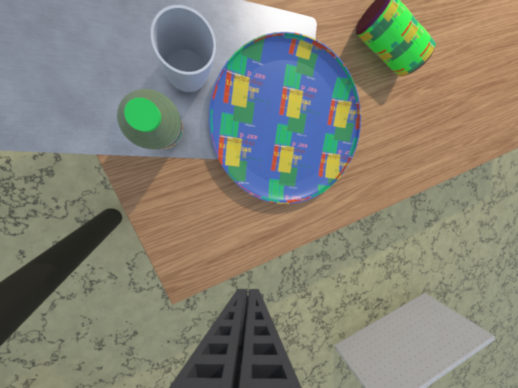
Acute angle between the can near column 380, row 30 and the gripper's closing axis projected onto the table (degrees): 31°
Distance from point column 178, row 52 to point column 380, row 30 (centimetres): 31.3 cm
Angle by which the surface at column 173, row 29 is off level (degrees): 88°
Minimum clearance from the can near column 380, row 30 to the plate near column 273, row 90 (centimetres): 4.9 cm
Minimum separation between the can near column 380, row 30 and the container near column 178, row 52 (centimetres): 25.5 cm
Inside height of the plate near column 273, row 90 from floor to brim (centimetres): 1.6 cm
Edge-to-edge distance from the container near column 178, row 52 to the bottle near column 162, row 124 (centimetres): 2.7 cm
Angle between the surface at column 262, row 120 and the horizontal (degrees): 0°
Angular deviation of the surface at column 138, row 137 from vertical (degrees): 36°
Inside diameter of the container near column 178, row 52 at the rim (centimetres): 6.1 cm
